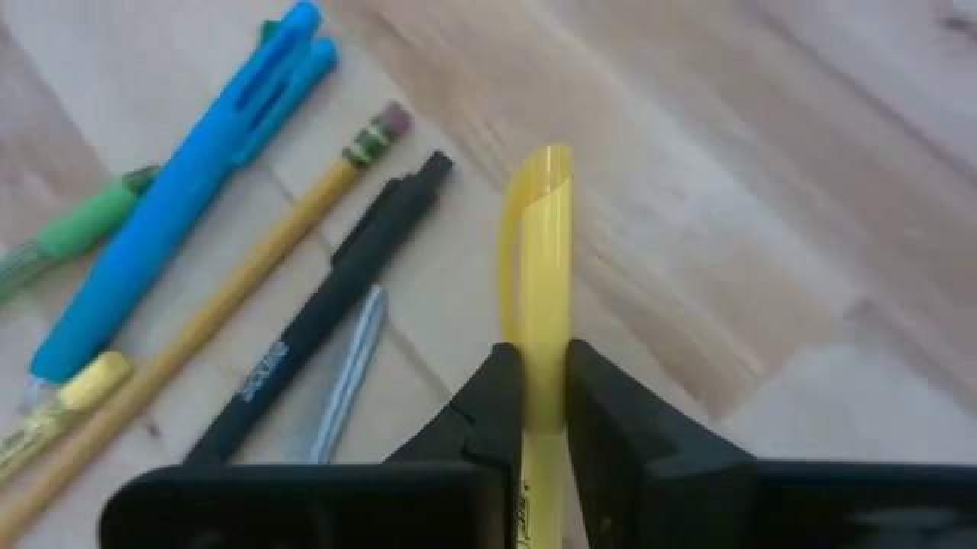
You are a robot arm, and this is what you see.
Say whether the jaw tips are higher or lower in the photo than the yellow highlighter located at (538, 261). lower
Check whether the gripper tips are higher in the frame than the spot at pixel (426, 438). yes
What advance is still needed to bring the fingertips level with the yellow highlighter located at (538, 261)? 0.8 cm
